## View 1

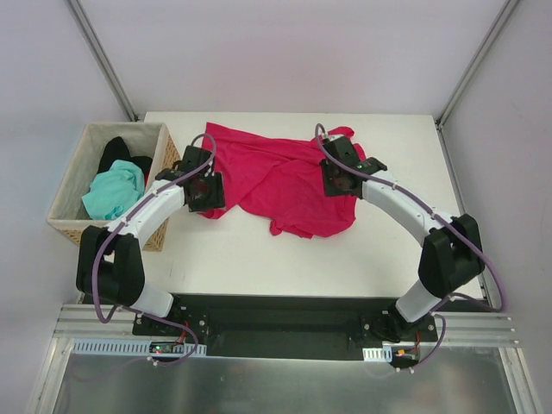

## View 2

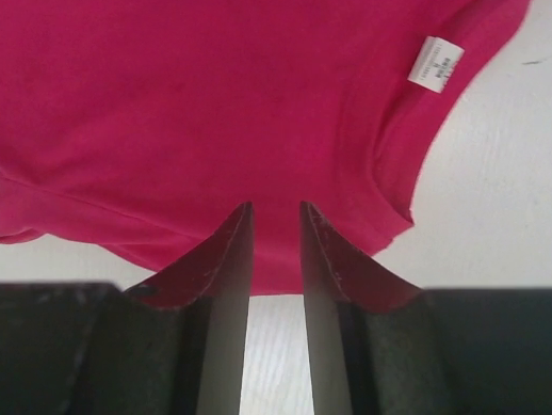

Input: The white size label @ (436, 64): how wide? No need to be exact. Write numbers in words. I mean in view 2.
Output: two centimetres
